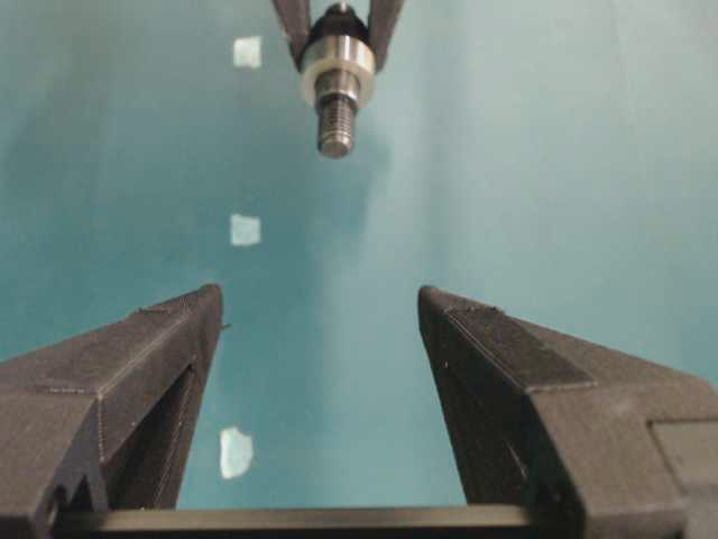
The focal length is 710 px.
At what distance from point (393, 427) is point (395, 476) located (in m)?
0.02

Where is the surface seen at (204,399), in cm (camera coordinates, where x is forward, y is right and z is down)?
(25.5, -5.0, 4.8)

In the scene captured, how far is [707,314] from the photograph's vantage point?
28.7 centimetres

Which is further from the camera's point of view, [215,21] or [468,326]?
[215,21]

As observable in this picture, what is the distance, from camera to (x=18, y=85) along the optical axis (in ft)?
0.96

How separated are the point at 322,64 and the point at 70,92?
0.14m

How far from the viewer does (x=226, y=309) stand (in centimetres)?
26.7

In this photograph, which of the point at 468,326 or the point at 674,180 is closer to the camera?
the point at 468,326

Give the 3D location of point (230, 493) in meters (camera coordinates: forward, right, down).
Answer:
(0.244, -0.039, 0.078)

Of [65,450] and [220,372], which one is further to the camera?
[220,372]

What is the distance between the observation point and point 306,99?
21.3 centimetres

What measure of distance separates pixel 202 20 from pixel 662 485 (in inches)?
11.41

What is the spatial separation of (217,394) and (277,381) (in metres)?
0.02

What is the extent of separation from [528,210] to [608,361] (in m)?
0.21

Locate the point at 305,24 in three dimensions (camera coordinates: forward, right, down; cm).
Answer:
(20.6, -1.1, -7.0)

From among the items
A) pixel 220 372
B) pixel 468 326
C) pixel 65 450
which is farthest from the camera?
pixel 220 372

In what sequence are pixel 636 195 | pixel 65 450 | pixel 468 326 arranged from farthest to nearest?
pixel 636 195
pixel 468 326
pixel 65 450

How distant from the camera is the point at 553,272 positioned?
0.941 feet

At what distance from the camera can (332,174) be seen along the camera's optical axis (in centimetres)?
29.2

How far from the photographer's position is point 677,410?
79 mm

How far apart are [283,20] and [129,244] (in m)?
0.11

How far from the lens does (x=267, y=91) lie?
30.2cm

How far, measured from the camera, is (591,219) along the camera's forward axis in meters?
0.30
